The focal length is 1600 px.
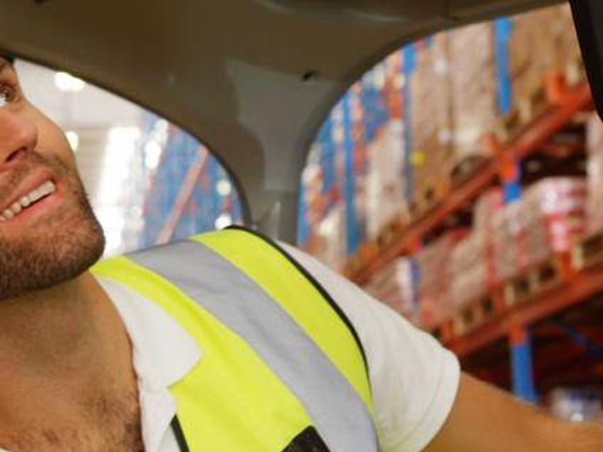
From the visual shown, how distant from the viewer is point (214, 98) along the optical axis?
2.68 m

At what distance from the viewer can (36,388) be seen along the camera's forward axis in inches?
77.3

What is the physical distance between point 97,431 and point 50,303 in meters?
0.17

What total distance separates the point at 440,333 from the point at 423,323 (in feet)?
0.41

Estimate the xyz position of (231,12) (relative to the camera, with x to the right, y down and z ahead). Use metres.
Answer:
(-0.11, -0.33, 2.47)

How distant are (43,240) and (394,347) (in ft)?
1.72

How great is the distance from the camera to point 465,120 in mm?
9021

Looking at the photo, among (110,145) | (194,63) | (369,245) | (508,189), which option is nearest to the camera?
(194,63)

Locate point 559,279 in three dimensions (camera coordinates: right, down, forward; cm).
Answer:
(125, 26, 781)

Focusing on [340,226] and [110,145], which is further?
[110,145]

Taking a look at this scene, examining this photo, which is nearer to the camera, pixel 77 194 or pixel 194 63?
pixel 77 194

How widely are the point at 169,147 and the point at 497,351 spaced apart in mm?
15349

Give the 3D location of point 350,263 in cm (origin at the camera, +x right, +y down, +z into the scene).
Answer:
(37, 28, 1207)

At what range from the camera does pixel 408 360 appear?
2113 millimetres

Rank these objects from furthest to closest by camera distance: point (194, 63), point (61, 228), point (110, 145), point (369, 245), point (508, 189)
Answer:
point (110, 145) > point (369, 245) > point (508, 189) > point (194, 63) > point (61, 228)

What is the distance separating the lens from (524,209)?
8112 mm

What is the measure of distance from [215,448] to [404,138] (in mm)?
8638

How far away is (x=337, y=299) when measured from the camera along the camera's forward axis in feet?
6.98

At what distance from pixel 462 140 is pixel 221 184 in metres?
12.3

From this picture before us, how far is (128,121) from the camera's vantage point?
27.0 metres

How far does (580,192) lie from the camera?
7.75m

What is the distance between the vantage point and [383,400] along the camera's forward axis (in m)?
2.09

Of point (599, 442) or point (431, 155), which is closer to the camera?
point (599, 442)
